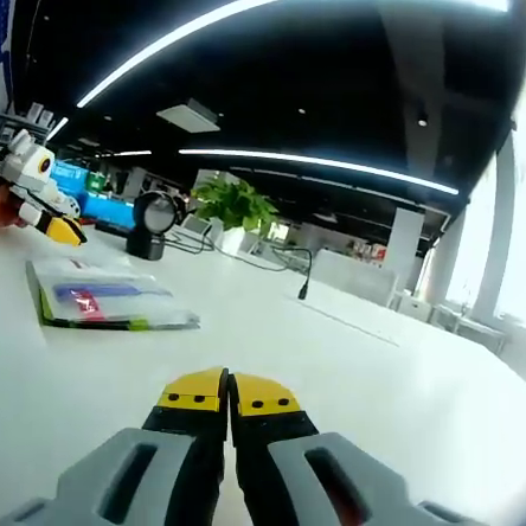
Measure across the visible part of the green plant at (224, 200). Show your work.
Real size ≈ 34.5 cm
Endpoints: (196, 186), (271, 223)
Apparent size = √((271 - 196)² + (223 - 186)²) = 84 px
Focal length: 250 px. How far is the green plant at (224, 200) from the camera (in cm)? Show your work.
Depth = focal length · real size / apparent size = 250 · 34.5 / 84 = 102.7 cm
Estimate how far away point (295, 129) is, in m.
3.544
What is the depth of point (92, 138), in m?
4.925
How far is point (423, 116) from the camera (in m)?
1.980
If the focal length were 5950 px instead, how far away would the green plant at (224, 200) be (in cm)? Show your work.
Depth = focal length · real size / apparent size = 5950 · 34.5 / 84 = 2443.8 cm
